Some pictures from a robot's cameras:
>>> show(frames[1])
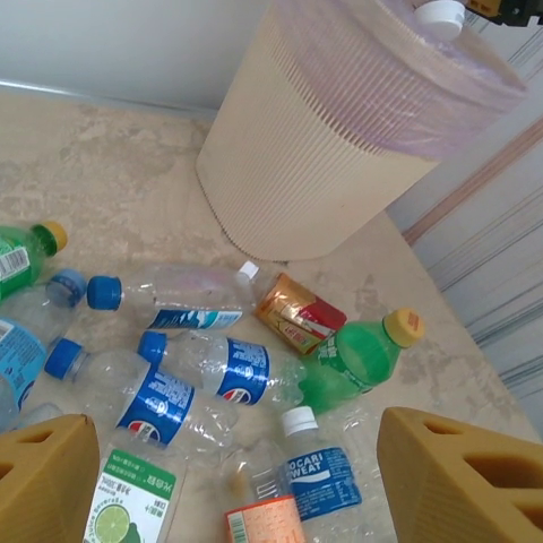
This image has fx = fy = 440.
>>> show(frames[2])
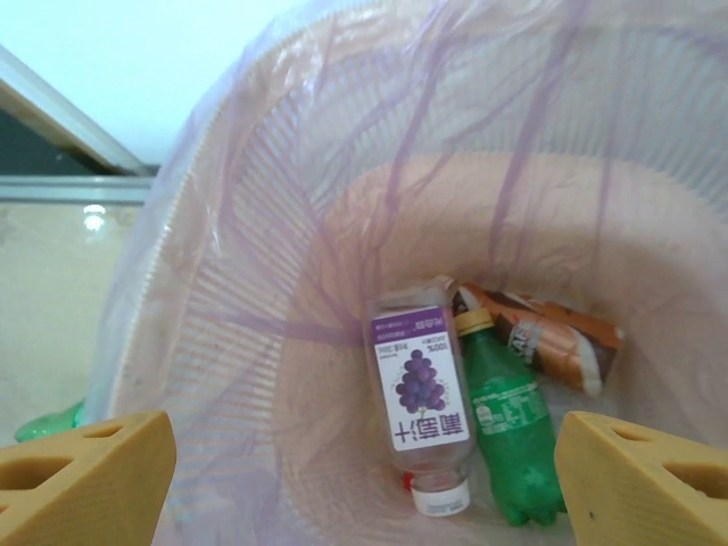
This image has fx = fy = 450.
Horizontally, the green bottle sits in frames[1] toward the right.
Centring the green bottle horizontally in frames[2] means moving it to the left.
